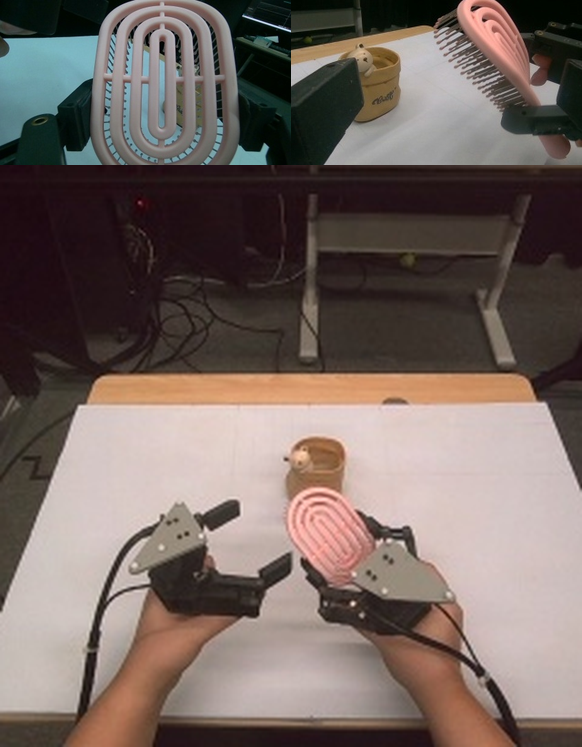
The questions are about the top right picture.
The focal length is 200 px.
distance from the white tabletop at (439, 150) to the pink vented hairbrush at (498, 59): 18 cm
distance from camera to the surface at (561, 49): 17 cm
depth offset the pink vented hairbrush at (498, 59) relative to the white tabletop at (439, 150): -14 cm
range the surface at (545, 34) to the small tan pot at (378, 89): 20 cm
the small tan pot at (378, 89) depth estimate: 26 cm
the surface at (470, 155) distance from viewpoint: 25 cm
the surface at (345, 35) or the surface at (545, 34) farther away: the surface at (345, 35)
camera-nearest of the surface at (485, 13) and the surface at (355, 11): the surface at (485, 13)
